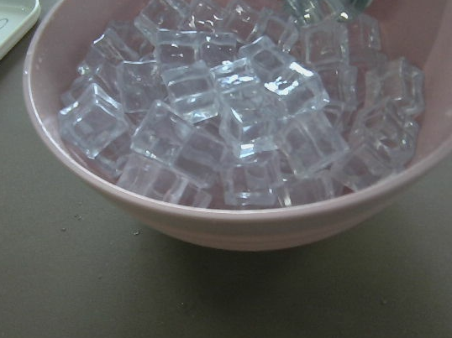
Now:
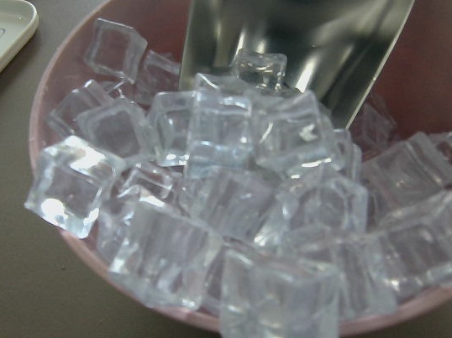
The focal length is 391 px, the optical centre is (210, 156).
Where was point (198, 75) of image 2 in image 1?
moved
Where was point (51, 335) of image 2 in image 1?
[51, 290]
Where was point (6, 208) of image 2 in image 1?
[7, 178]
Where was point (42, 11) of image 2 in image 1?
[44, 2]
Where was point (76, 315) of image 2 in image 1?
[74, 272]
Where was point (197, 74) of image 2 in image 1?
moved
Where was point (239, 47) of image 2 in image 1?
moved
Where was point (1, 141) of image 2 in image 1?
[3, 118]
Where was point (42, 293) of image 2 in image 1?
[42, 253]
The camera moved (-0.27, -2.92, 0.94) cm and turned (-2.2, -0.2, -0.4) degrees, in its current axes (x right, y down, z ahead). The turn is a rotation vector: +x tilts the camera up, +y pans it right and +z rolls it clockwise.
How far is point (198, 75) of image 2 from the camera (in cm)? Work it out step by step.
In image 1: it moved, so can't triangulate
Depth ≈ 18.3 cm
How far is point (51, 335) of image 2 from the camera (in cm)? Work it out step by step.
In image 1: (51, 290)
Lens distortion: small
Without the rotation = (51, 290) rotated by (2.2, 0.2, 0.4) degrees = (54, 272)
Parallax in y = 272 − 335 = -63 px
Pixels from centre = 272 − 156 = 116 px
Depth = (focal length × move down − pixels from centre × move ahead) / parallax = (391 × (-2.92) − 116 × 0.94) / (-63) = (-1141.72 − 109.04) / (-63) = -1250.76 / (-63) = 19.9 cm
